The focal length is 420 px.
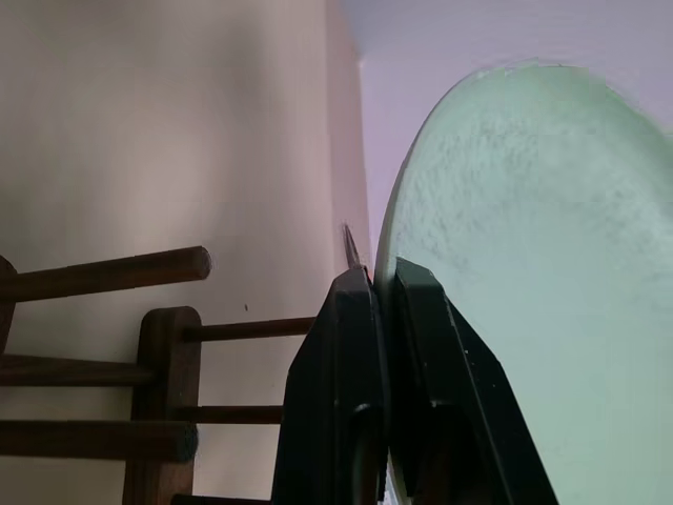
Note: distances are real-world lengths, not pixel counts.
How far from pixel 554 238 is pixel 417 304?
0.10 m

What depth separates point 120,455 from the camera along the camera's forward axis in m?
0.09

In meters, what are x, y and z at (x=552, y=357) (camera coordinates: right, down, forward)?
(0.075, 0.036, 0.140)

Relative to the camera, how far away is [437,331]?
0.226 ft

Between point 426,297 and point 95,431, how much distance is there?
84mm

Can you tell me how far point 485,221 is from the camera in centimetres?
13.7

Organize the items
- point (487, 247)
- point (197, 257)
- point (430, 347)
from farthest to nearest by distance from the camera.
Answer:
point (487, 247) > point (197, 257) > point (430, 347)

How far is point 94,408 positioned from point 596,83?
235 millimetres

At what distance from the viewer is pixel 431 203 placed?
0.405 feet

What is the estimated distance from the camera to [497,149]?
0.462ft

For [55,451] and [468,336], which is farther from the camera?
[55,451]

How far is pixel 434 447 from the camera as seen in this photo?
6.1 cm

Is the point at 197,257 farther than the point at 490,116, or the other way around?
the point at 490,116

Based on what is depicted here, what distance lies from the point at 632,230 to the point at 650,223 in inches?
0.49

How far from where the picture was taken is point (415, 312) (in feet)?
0.23

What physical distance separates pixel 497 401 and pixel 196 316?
177 mm

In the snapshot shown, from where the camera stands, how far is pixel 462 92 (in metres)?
0.13

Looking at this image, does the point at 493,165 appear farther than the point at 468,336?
Yes

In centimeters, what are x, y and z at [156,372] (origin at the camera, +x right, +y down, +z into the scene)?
(-8.1, 5.5, 19.0)

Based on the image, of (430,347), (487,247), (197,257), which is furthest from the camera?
(487,247)

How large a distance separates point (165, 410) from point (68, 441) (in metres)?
0.09

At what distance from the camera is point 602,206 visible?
6.54 inches

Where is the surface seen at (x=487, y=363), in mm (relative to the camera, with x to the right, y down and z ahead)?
(25, 18, 67)
